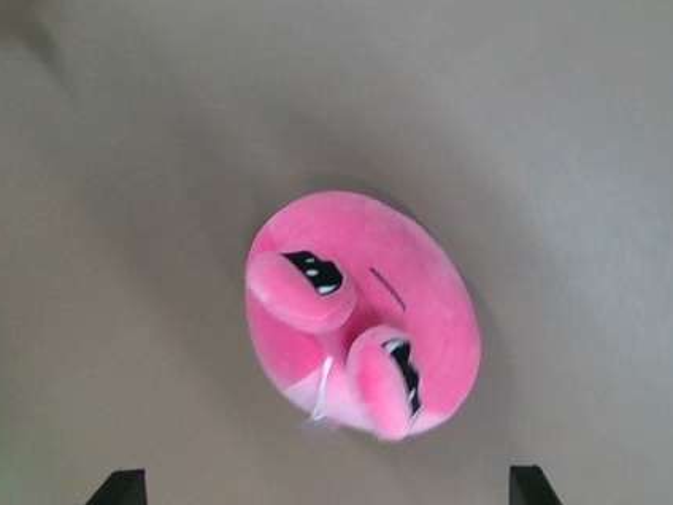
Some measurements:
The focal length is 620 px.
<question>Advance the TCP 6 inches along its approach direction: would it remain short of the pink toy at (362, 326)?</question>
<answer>yes</answer>
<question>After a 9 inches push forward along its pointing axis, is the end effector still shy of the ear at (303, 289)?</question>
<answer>no</answer>
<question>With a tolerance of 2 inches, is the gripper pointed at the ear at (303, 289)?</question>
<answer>yes</answer>
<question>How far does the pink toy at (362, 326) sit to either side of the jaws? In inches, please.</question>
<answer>0.4 inches to the right or so.</answer>
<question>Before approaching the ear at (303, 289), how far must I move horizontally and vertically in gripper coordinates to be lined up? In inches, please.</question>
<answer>It's 0.9 inches to the left and 0.8 inches up in the gripper's frame.</answer>
